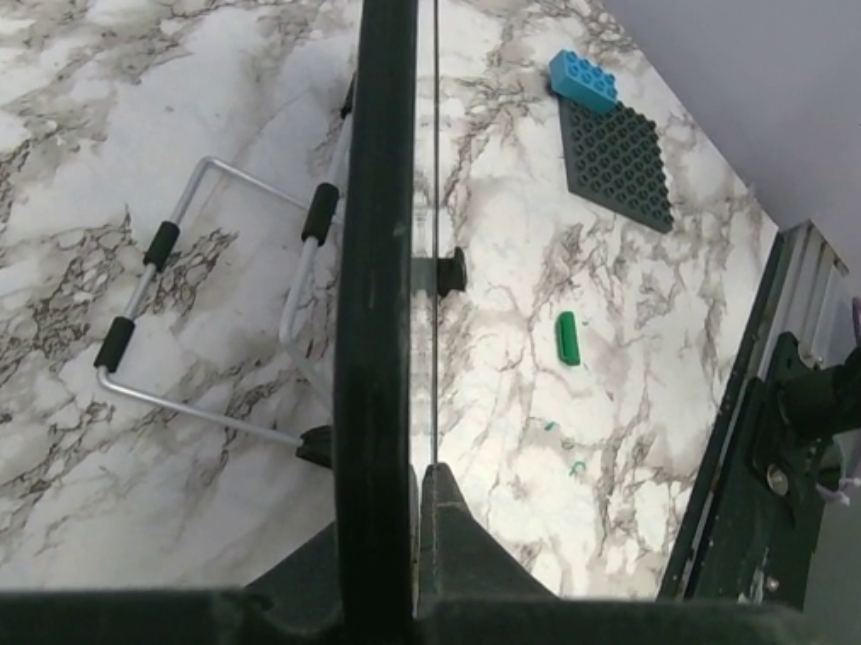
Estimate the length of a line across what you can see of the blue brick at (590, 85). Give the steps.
Physical size: about 6.9 cm
Endpoints: (549, 65), (616, 98)
Size in pixels = sqrt((616 - 549)^2 + (98 - 65)^2) = 75 px
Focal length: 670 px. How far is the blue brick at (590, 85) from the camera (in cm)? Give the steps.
Depth = focal length * physical size / size in pixels = 670 * 6.9 / 75 = 61.6 cm
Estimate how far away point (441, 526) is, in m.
0.106
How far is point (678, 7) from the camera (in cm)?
71.9
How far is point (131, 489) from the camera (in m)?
0.307
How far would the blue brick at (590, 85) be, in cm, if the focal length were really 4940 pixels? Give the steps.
Depth = focal length * physical size / size in pixels = 4940 * 6.9 / 75 = 454.5 cm
